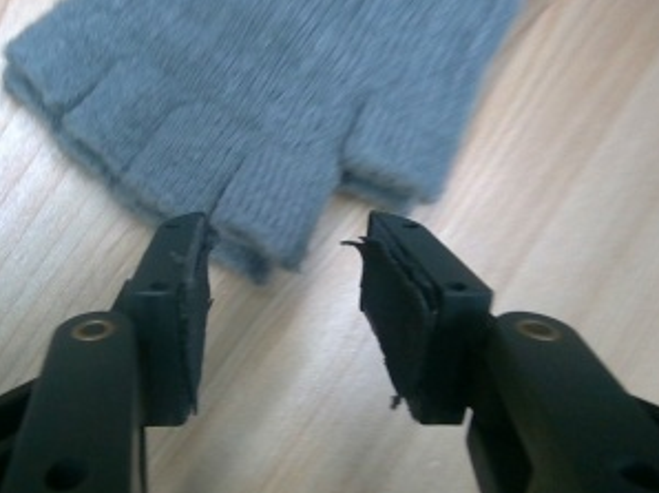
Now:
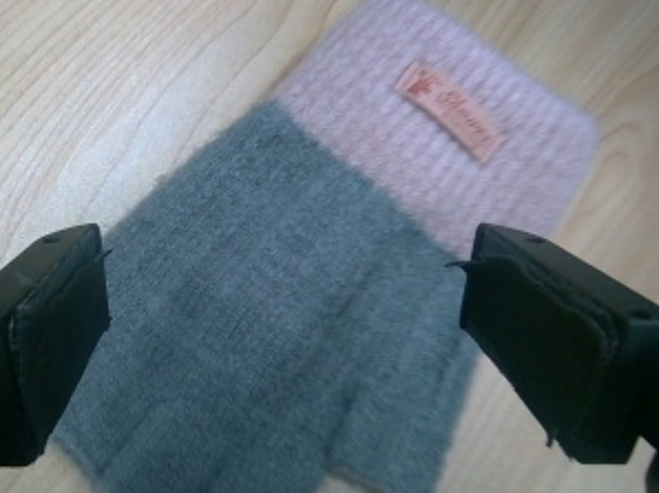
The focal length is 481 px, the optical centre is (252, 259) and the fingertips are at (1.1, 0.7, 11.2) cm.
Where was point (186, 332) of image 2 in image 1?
[200, 38]
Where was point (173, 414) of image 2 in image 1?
[193, 115]
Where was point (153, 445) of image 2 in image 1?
[175, 142]
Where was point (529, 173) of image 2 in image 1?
out of view
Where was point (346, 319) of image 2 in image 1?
[358, 20]
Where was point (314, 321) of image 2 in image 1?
[326, 20]
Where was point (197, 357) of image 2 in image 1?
[213, 60]
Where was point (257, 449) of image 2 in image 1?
[275, 145]
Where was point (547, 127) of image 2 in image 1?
out of view
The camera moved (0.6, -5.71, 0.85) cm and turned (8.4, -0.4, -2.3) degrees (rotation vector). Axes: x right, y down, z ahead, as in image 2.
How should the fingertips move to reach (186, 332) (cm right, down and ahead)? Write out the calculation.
Match in image 1: (200, 38)
Lens distortion: small
With the camera's turn undone = (200, 38) rotated by (-8.4, 0.4, 2.3) degrees = (213, 117)
Shift in y = 117 - 332 = -215 px
Pixels from centre = 117 - 259 = -142 px
Depth = (focal length * move down - pixels from centre * move ahead) / shift = (481 * (-5.71) - (-142) * 0.85) / (-215) = (-2746.51 - (-120.7)) / (-215) = -2625.81 / (-215) = 12.2 cm
Right of the camera = (x - centre x) * depth / focal length = (186 - 252) * 12.2 / 481 = -1.7 cm
Down from the camera = (y - centre y) * depth / focal length = (332 - 259) * 12.2 / 481 = 1.9 cm
From the fingertips = (right, down, depth) - fingertips = (-1.7, 1.9, 12.2) - (1.1, 0.7, 11.2) = (-2.8, 1.2, 1.0) cm
Between the fingers? maybe
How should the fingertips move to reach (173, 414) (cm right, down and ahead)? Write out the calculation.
Match in image 1: (193, 115)
Lens distortion: small
With the camera's turn undone = (193, 115) rotated by (-8.4, 0.4, 2.3) degrees = (203, 187)
Shift in y = 187 - 414 = -227 px
Pixels from centre = 187 - 259 = -72 px
Depth = (focal length * move down - pixels from centre * move ahead) / shift = (481 * (-5.71) - (-72) * 0.85) / (-227) = (-2746.51 - (-61.2)) / (-227) = -2685.31 / (-227) = 11.8 cm
Right of the camera = (x - centre x) * depth / focal length = (173 - 252) * 11.8 / 481 = -1.9 cm
Down from the camera = (y - centre y) * depth / focal length = (414 - 259) * 11.8 / 481 = 3.8 cm
From the fingertips = (right, down, depth) - fingertips = (-1.9, 3.8, 11.8) - (1.1, 0.7, 11.2) = (-3.0, 3.1, 0.6) cm
Between the fingers? no
